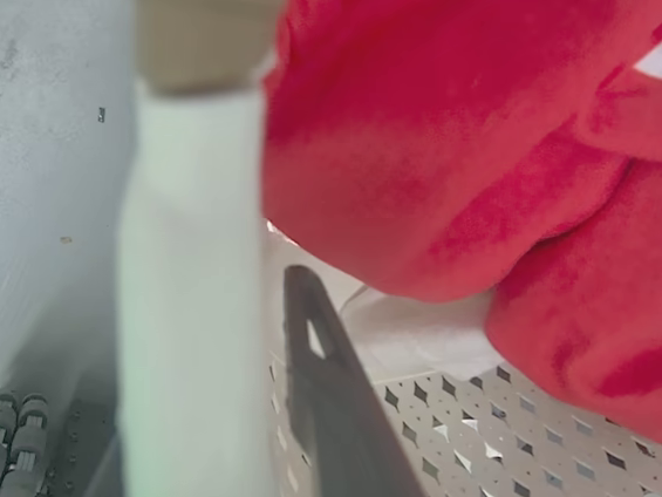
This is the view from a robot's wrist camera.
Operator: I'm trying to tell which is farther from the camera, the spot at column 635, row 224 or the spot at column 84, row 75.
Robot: the spot at column 84, row 75
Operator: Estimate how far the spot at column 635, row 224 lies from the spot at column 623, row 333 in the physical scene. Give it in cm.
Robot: about 3.7 centimetres
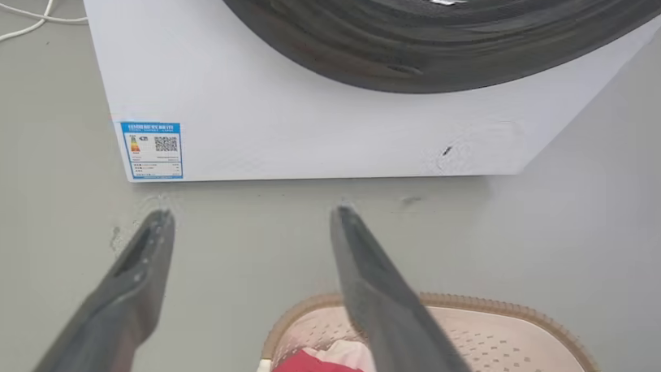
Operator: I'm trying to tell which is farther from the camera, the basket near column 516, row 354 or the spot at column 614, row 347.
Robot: the spot at column 614, row 347
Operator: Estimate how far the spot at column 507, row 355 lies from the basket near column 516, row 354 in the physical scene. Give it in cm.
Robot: about 0.9 centimetres
